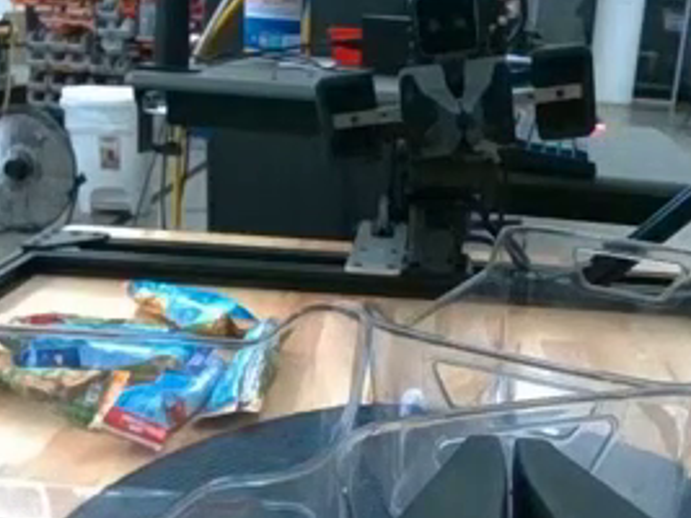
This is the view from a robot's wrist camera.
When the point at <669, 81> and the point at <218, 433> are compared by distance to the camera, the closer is the point at <218, 433>.
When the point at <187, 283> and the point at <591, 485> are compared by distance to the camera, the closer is the point at <591, 485>.
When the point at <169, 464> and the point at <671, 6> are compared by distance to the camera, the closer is the point at <169, 464>.
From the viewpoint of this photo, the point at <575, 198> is 746 millimetres away.
